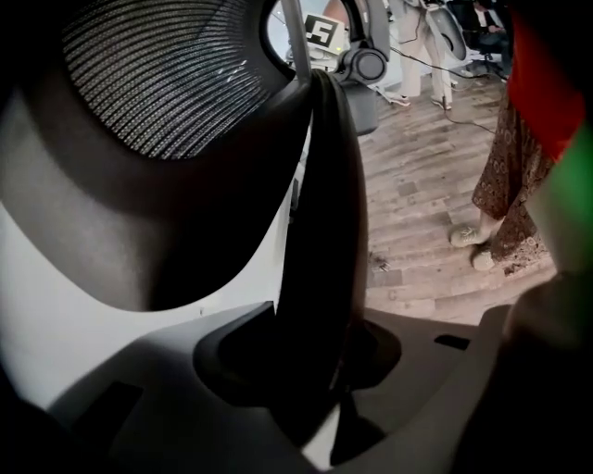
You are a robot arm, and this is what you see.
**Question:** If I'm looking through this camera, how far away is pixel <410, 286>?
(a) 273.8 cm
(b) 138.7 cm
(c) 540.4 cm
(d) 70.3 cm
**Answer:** d

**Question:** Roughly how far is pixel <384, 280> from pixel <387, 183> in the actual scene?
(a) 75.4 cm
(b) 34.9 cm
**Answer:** a

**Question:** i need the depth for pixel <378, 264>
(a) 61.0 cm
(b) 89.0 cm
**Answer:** b

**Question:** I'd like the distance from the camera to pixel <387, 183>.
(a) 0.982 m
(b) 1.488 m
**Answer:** a

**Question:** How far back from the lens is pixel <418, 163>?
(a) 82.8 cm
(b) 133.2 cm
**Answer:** a

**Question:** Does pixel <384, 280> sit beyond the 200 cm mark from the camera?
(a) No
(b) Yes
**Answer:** a

